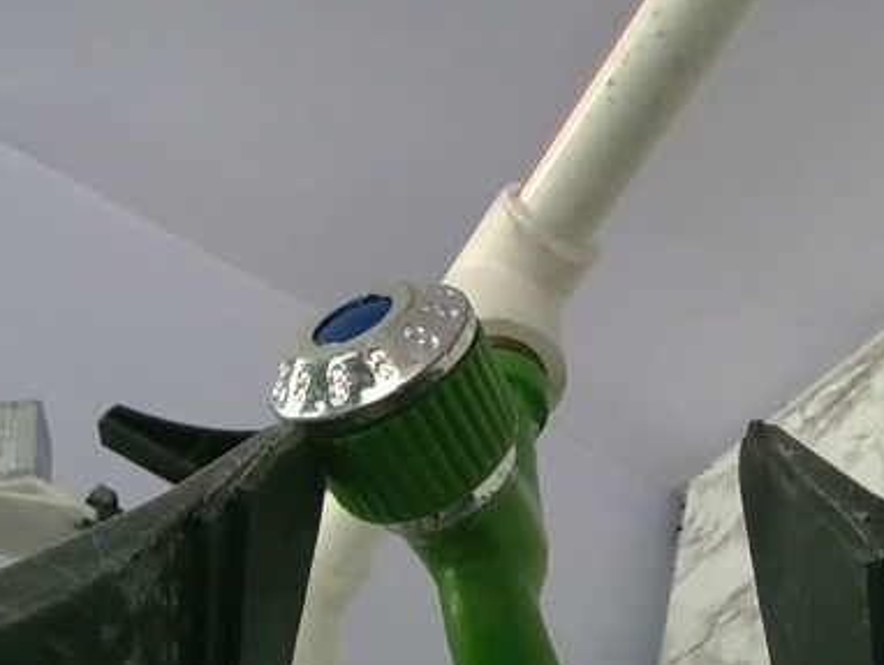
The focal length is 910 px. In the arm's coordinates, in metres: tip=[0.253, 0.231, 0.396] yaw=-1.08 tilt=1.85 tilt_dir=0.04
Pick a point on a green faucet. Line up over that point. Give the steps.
Green faucet: pixel (475, 582)
Going straight down, the gripper lands at: (527, 452)
Error right in the image: about -0.027 m
Error up in the image: about 0.002 m
Image right, in the arm's axes = (cos(yaw), sin(yaw)) = (cos(-1.08), sin(-1.08)) = (0.471, -0.882)
Image up, in the arm's axes = (-sin(yaw), cos(yaw)) = (0.882, 0.471)
Move = error right * image right + error up * image up = -0.027 * (0.471, -0.882) + 0.002 * (0.882, 0.471) = (-0.011, 0.025) m
New position = tip + move = (0.253, 0.231) + (-0.011, 0.025) = (0.242, 0.256) m
Distance to move = sqrt((-0.011)^2 + 0.025^2) = 0.027 m
Lined up already (within 0.02 m)? 0.027 >= 0.02, so no
